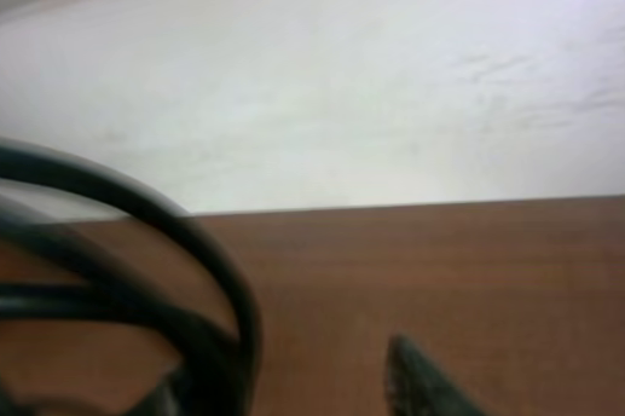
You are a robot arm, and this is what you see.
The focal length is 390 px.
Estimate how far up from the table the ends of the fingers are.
around 31.2 centimeters

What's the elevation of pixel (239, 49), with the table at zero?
around 26.4 centimeters

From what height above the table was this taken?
around 39.7 centimeters

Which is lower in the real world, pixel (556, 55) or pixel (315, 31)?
pixel (556, 55)

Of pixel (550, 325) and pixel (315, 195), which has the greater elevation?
pixel (315, 195)

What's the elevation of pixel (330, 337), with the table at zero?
around 0.0 centimeters

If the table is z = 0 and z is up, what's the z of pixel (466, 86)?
around 17.5 centimeters

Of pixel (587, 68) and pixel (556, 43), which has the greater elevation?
pixel (556, 43)

